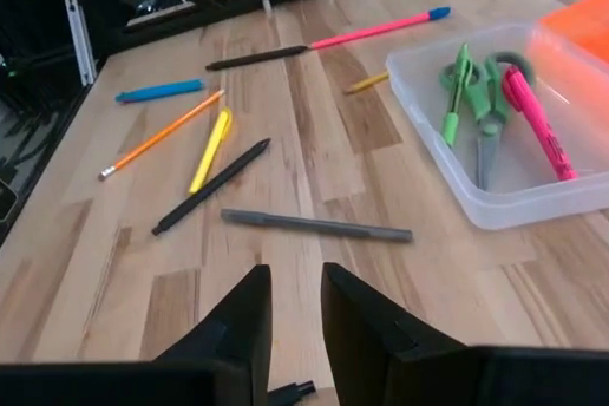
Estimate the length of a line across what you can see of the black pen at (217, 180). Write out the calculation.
Real span: about 14.4 cm
Edges: (153, 233), (269, 139)
Span in the image = sqrt((269 - 153)^2 + (233 - 139)^2) = 149 px
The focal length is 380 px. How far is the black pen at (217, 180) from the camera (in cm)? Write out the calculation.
Depth = focal length * real span / span in the image = 380 * 14.4 / 149 = 36.7 cm
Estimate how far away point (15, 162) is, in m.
0.446
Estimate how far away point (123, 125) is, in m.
0.497
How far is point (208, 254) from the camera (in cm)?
30.3
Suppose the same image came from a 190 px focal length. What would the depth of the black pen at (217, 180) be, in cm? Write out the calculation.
Depth = focal length * real span / span in the image = 190 * 14.4 / 149 = 18.4 cm
